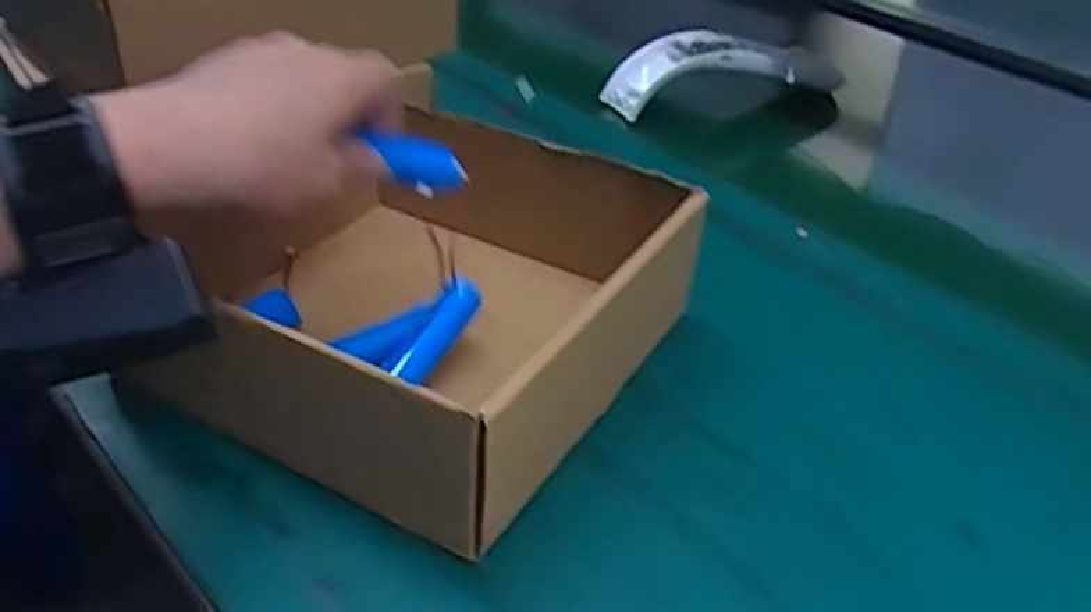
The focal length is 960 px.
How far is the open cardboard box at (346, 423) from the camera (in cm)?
43.8
